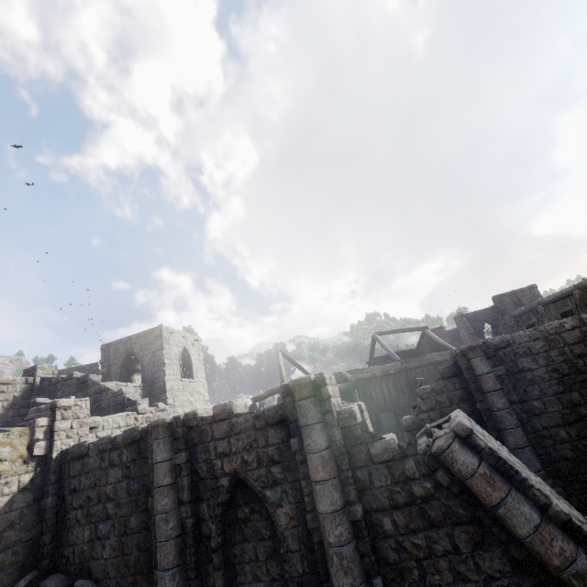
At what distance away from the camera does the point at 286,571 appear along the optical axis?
7.08m

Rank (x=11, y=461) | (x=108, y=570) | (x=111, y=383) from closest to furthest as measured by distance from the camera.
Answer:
(x=108, y=570) < (x=11, y=461) < (x=111, y=383)

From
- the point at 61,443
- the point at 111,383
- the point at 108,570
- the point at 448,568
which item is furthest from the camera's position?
the point at 111,383

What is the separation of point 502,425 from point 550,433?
1.58 meters

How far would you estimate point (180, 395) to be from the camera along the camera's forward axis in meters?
23.6

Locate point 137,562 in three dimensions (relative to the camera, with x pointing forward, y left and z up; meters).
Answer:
(8.30, 4.42, -7.62)

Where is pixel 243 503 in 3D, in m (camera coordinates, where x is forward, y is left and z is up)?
(8.07, 1.37, -5.79)

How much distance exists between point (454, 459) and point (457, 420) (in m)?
0.79

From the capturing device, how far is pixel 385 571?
6426mm

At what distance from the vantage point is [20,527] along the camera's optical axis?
892cm

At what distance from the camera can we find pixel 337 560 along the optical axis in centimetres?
628

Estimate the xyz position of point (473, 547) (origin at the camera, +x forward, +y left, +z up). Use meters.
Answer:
(6.09, -3.74, -5.26)

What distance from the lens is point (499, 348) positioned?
36.6ft

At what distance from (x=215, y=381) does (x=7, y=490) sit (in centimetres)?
5734

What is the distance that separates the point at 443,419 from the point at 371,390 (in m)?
14.7

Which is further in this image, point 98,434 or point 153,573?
point 98,434

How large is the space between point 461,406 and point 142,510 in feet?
36.9

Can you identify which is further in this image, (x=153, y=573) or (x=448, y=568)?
(x=153, y=573)

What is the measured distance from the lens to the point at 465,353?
11242 millimetres

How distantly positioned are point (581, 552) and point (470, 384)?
5.97m

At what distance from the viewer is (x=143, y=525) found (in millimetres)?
8562

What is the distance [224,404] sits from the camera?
28.7 ft

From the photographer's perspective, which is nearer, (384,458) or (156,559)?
(384,458)
